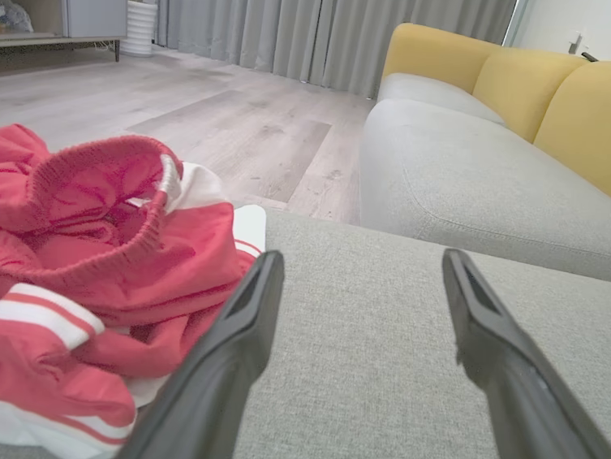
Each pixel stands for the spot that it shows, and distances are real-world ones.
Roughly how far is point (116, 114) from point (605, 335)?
1901 mm

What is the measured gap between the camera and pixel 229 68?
334.5 cm

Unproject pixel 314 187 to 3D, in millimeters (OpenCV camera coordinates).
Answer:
(36, -155, 1477)

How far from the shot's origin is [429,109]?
1.294m

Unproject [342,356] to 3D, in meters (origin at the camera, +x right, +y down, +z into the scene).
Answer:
(0.023, 0.079, 0.245)

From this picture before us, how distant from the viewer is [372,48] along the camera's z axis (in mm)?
3359

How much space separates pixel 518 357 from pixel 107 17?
2.958m

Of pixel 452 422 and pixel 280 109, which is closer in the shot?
pixel 452 422

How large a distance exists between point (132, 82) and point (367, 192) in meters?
1.911

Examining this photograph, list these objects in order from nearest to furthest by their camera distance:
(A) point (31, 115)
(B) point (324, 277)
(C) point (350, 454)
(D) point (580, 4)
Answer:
(C) point (350, 454) → (B) point (324, 277) → (A) point (31, 115) → (D) point (580, 4)

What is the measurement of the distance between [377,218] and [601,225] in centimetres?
40.8

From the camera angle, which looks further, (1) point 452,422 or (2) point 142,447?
(1) point 452,422

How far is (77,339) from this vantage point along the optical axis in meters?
0.158

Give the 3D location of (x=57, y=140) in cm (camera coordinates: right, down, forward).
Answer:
(-82.5, -29.9, 143.4)

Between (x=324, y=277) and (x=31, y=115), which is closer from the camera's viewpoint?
(x=324, y=277)

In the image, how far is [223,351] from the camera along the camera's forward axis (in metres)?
0.075

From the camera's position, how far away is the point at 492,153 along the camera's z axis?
903mm

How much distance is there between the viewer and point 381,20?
10.683 ft

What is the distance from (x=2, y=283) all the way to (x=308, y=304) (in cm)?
17.0

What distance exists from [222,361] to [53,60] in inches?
113.10

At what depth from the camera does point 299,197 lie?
4.499 ft

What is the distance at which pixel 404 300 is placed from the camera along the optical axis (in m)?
0.307

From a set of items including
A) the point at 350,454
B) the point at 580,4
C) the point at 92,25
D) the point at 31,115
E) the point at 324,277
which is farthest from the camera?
the point at 92,25
